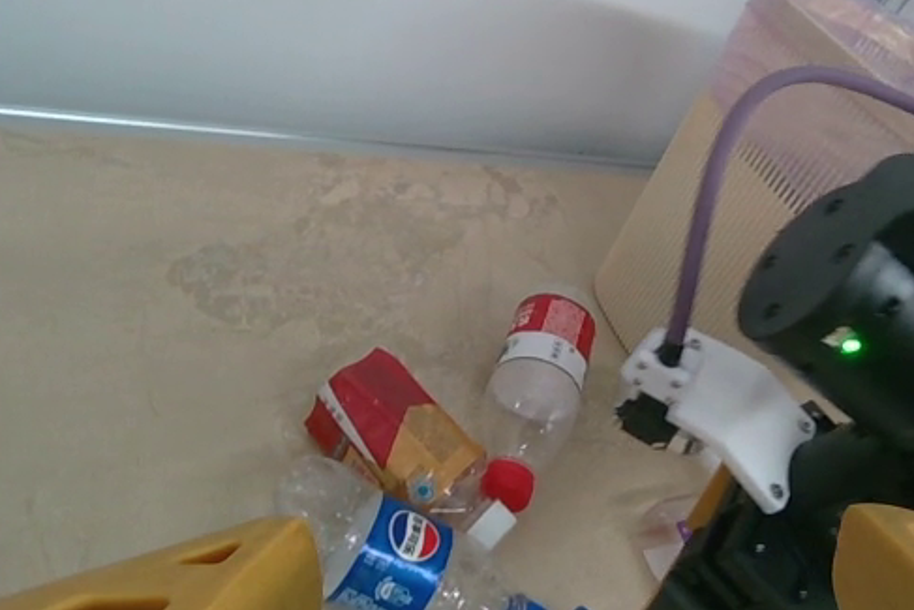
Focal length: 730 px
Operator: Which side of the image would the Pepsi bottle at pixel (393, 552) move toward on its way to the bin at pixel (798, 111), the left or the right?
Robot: Right
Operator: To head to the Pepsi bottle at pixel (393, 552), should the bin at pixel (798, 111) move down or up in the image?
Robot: Down
